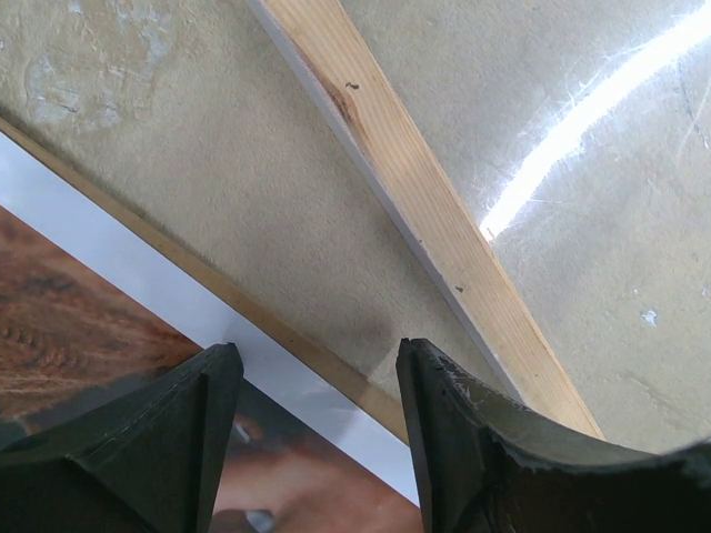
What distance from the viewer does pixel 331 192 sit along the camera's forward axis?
0.146 meters

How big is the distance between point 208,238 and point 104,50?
0.186 ft

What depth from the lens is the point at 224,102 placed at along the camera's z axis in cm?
13.4

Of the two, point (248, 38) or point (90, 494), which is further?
point (248, 38)

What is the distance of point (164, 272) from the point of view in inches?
5.45

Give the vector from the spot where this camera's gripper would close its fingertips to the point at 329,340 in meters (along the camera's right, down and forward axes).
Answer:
(0.002, -0.002, 0.011)

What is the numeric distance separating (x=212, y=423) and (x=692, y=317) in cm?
17.6

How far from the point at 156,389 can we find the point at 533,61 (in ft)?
0.457

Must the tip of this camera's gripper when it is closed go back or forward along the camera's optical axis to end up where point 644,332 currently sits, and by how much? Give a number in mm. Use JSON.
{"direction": "forward", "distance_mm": 32}

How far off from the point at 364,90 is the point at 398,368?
3.37 inches

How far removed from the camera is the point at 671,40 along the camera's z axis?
153 mm

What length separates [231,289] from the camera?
14.6 centimetres

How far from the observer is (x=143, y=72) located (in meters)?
0.128

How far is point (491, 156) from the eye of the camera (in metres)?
0.152

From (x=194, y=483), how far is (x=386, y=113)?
10.0 cm

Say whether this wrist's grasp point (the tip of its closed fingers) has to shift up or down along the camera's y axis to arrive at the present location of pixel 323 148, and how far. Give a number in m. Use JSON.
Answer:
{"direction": "up", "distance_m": 0.061}

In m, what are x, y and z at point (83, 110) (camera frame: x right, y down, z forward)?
(-0.074, -0.043, 0.128)

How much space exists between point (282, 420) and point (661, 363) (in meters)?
0.146

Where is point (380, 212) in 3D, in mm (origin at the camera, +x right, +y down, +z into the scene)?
(8, -17, 150)

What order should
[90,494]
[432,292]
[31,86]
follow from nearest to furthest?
[90,494] < [31,86] < [432,292]

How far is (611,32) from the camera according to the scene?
14.9 centimetres

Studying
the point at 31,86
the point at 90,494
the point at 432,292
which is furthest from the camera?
the point at 432,292

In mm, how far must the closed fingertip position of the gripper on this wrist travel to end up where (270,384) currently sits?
22

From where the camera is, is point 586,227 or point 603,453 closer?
point 603,453

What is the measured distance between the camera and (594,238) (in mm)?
166

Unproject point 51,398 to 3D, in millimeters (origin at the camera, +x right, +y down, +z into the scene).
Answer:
(-93, 40, 143)
